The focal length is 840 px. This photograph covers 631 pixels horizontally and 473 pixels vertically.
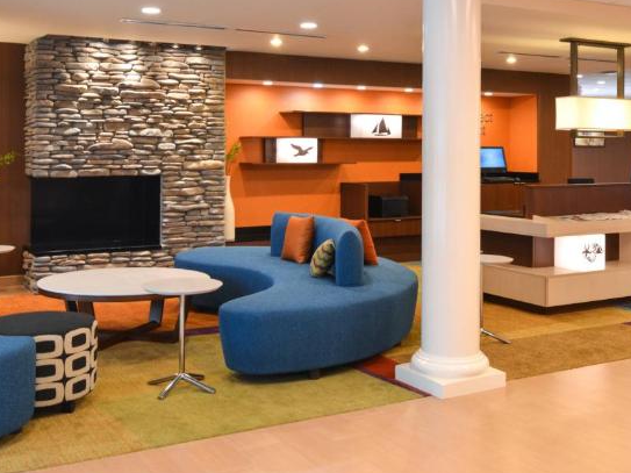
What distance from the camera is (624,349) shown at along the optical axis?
19.9 feet

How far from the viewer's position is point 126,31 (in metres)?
8.09

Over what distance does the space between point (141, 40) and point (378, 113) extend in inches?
148

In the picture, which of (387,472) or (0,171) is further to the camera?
(0,171)

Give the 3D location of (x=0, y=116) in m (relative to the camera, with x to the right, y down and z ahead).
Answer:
(-3.29, -1.25, 8.79)

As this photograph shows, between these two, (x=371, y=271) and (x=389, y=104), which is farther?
(x=389, y=104)

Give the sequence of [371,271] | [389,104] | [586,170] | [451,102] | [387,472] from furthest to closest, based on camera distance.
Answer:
[586,170] > [389,104] > [371,271] > [451,102] > [387,472]

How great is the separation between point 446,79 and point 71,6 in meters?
3.37

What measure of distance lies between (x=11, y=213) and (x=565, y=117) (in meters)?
5.81

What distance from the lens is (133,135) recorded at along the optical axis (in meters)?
8.80

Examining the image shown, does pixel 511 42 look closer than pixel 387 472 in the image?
No

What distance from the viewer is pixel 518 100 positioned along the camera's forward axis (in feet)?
40.9

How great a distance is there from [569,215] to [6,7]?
5254 millimetres

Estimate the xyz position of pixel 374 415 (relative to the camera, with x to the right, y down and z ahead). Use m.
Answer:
(0.32, 0.97, 4.54)

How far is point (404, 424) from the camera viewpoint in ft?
14.4

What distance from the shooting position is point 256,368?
16.4 ft

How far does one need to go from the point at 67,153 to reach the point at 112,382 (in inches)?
156

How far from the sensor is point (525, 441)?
163 inches

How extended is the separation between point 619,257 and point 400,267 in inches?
110

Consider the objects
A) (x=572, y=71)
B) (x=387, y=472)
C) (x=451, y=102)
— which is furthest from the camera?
(x=572, y=71)

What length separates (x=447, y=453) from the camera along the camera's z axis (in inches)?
156

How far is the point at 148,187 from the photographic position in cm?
927

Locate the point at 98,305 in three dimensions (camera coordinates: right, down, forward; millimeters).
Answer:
(-1944, 614, 7508)
